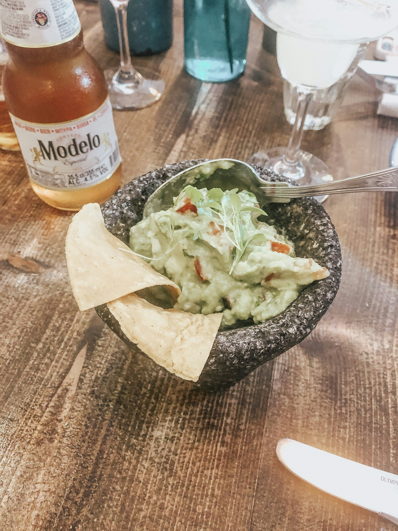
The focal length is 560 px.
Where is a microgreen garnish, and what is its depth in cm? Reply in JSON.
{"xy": [225, 214], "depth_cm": 33.2}
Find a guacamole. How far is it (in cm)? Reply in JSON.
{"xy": [224, 256], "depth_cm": 32.5}
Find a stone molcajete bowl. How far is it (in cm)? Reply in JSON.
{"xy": [246, 336], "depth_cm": 30.4}
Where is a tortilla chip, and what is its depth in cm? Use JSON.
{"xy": [168, 334], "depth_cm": 30.0}
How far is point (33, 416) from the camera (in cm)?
35.5
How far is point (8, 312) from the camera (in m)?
0.407
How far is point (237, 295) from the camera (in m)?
0.326
